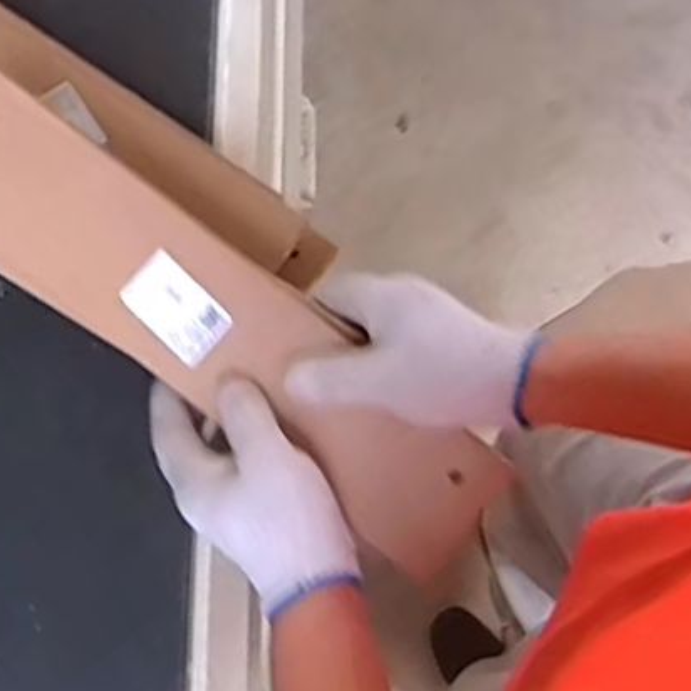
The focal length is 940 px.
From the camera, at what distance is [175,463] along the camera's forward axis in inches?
21.51

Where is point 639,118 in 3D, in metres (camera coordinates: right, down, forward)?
(0.534, -0.413, 1.688)

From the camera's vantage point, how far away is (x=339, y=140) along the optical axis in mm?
1675

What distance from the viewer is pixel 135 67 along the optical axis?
0.817m

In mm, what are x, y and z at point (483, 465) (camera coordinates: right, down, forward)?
(81, 70, 550)

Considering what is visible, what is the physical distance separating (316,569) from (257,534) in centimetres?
3.8

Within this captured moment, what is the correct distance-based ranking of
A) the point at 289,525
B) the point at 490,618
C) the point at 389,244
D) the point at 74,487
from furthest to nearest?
the point at 389,244 > the point at 490,618 > the point at 74,487 > the point at 289,525

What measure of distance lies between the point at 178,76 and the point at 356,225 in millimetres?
847

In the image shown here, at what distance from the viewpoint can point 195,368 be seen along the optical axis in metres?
0.568

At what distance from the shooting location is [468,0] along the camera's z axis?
1813mm

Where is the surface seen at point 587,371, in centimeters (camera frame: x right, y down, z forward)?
(12.7, 1.4, 49.4)

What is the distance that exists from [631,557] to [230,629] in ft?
0.931

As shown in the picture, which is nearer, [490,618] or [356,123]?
[490,618]

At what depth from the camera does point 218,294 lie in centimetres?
56.3

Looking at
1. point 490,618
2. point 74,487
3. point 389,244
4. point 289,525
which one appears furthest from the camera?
point 389,244

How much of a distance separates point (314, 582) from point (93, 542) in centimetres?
24.5

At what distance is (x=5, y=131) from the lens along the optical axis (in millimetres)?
567

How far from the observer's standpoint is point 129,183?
0.560 metres

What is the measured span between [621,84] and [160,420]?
1.397 meters

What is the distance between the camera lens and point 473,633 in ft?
4.621

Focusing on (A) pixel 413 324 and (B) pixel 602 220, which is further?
(B) pixel 602 220

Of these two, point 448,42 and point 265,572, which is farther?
point 448,42

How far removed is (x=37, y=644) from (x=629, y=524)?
1.380 ft
